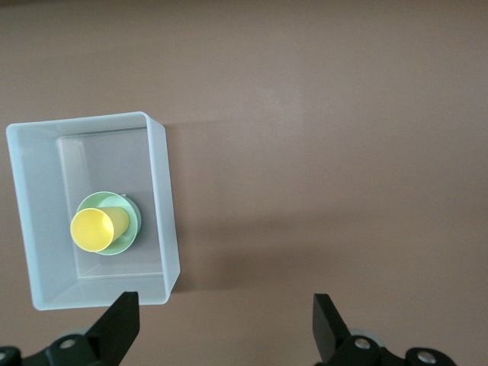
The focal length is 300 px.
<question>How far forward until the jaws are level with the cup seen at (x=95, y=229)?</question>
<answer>It's 356 mm.</answer>
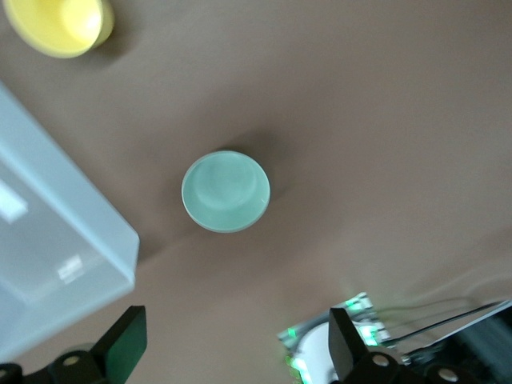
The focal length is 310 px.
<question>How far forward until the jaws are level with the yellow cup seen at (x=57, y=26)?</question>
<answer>It's 186 mm.</answer>
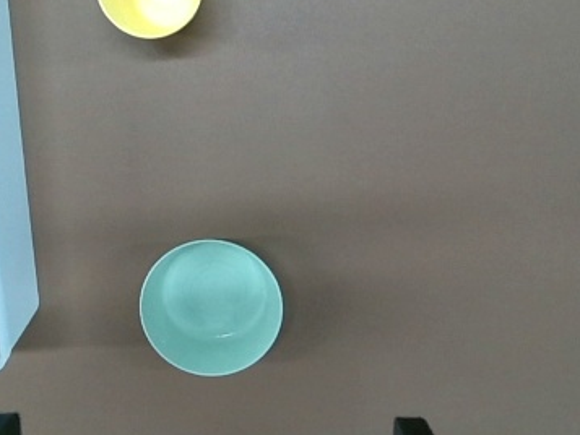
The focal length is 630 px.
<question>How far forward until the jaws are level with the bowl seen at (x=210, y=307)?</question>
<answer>It's 406 mm.</answer>
